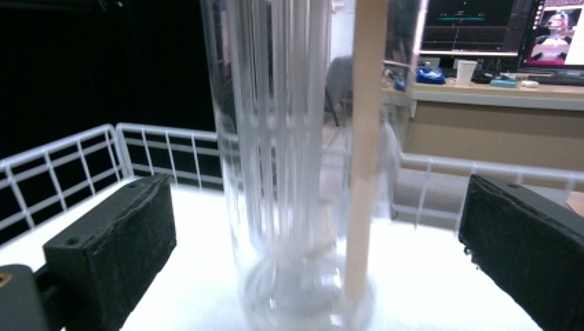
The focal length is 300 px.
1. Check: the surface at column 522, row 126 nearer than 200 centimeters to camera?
yes
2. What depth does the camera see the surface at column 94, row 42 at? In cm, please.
104.9 centimeters
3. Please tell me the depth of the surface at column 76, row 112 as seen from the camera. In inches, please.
39.8 inches
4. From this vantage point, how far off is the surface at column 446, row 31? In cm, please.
178.3 centimeters
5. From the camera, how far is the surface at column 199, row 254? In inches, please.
7.8 inches
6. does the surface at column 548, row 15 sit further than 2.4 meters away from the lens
no
